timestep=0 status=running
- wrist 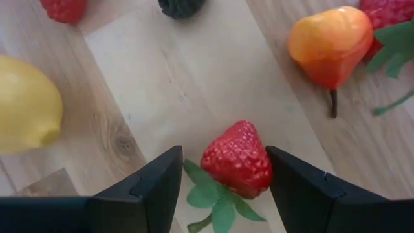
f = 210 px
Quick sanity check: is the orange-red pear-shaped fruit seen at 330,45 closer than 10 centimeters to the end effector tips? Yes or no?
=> yes
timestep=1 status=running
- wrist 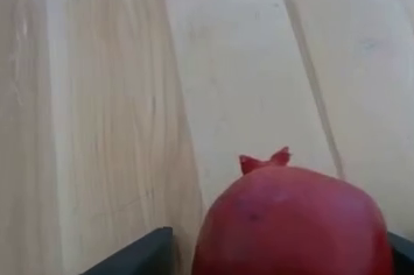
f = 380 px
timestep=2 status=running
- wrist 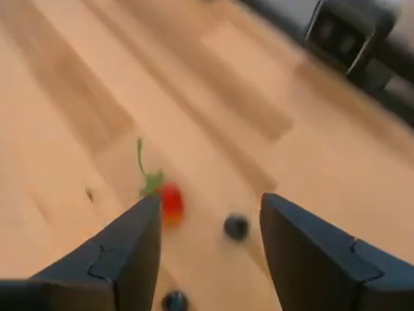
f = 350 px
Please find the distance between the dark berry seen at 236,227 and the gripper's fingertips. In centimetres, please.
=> about 11.0 centimeters
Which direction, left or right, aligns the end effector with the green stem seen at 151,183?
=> left
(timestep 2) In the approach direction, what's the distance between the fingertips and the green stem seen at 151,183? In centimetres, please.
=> about 12.0 centimeters
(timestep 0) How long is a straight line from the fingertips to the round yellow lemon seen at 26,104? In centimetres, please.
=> about 9.3 centimeters
